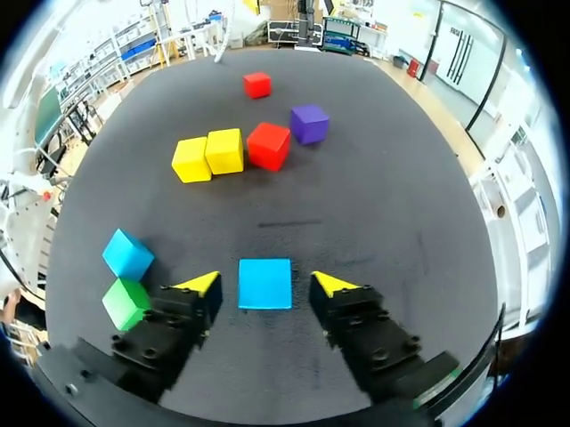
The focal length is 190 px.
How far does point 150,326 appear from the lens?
0.167ft

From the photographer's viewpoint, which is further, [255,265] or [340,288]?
[255,265]

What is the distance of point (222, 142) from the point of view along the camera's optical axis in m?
0.15

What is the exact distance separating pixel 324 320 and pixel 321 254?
6.3 cm

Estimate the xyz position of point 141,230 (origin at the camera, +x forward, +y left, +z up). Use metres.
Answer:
(0.147, 0.125, -0.023)

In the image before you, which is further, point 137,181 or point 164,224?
point 137,181

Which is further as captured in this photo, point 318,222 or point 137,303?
point 318,222

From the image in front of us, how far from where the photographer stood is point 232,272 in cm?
13.2

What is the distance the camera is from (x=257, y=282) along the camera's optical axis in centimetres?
10.1

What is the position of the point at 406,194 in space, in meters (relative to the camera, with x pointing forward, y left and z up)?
(0.163, -0.142, 0.013)

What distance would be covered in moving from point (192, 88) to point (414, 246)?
399mm

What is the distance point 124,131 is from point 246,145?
0.23 meters

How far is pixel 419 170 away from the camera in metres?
0.18

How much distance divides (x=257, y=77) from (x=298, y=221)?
21.1 cm

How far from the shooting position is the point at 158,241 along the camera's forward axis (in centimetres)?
14.2

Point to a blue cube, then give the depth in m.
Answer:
[265, 278], 0.102 m

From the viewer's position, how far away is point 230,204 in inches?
6.27

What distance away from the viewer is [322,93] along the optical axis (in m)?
0.25
